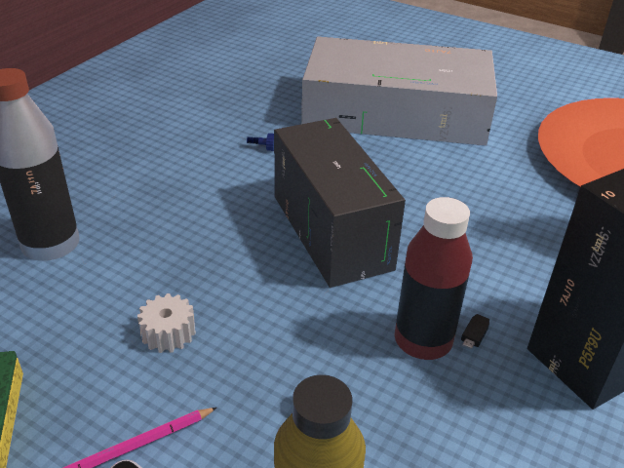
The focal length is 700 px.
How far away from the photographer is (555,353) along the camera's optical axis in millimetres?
534

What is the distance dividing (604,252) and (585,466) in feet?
0.485

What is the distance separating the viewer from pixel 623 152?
783 mm

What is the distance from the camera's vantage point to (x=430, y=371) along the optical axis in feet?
1.778

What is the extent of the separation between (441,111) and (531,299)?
25.8 centimetres

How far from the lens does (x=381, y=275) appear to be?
0.624 meters

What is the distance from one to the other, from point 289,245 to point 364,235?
9.4cm

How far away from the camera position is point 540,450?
1.612 ft

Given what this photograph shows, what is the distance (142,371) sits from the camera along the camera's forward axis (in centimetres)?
53.3

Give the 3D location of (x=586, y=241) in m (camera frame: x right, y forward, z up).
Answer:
(0.182, 0.472, -0.005)

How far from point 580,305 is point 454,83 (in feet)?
1.154

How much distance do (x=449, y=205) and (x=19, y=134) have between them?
1.104 feet

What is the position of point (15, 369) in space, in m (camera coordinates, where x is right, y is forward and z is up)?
(-0.216, 0.508, -0.098)

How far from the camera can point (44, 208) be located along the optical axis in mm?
593

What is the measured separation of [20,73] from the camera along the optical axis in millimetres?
545

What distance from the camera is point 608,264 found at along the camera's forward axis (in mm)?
462

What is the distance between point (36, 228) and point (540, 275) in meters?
0.444

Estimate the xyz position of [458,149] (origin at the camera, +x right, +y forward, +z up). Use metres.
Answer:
(0.163, 0.787, 0.094)
